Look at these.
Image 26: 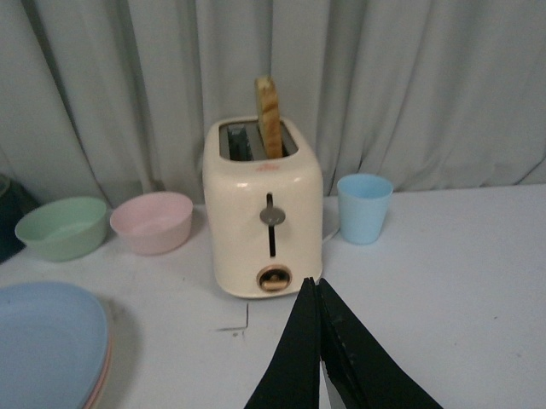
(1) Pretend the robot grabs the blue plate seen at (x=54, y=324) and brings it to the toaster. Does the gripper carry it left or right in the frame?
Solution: right
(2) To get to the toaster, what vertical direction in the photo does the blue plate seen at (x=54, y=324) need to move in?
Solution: up
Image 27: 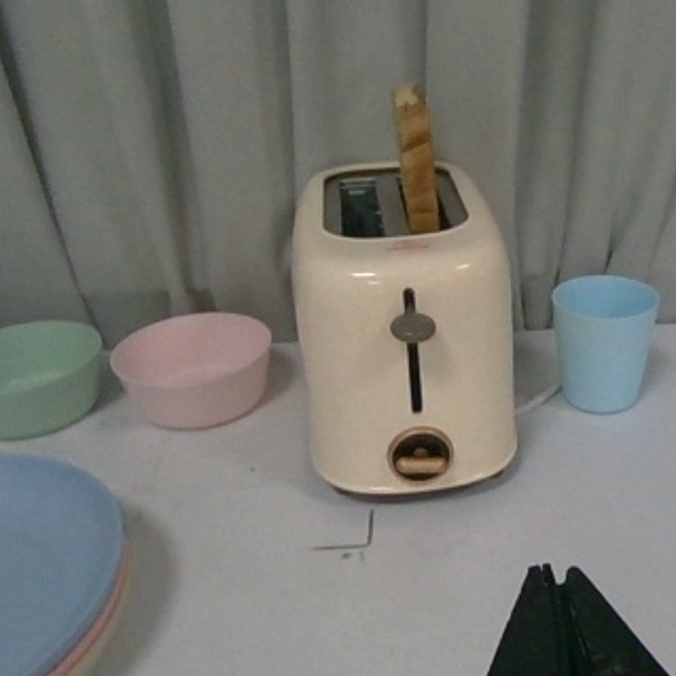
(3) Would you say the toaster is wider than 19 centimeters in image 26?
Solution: nope
